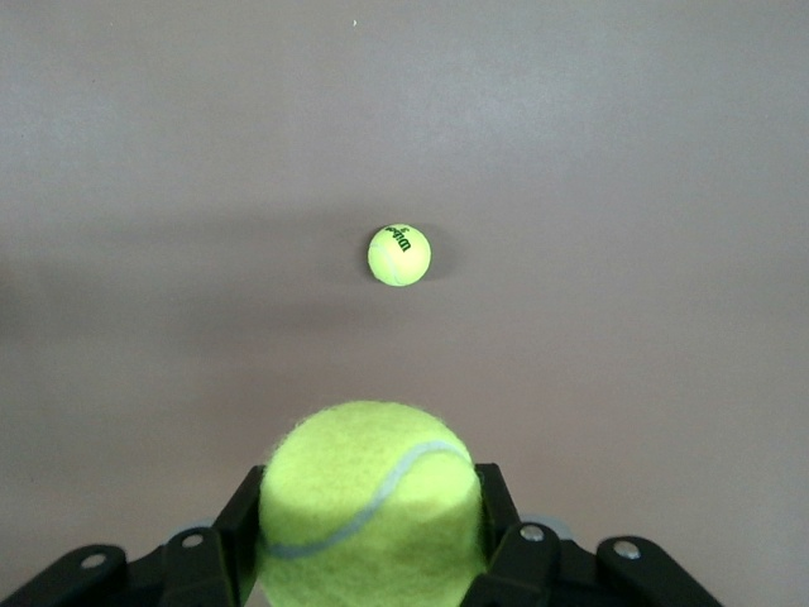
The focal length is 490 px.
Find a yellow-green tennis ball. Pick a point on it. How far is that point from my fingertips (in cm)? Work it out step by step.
Where the fingertips would meet: pixel (375, 483), depth: about 16.4 cm
Yellow-green tennis ball: pixel (400, 253), depth: about 51.0 cm
Ahead = object depth - fingertip depth = 51.0 - 16.4 = 34.6 cm
Right of the fingertips: about 0.3 cm
Down from the fingertips: about -11.4 cm
Total distance = sqrt(ahead^2 + right^2 + down^2) = sqrt(34.6^2 + 0.3^2 + (-11.4)^2) = 36.4 cm
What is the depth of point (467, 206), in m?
0.556
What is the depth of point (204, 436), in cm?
63.9
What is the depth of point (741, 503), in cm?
68.6
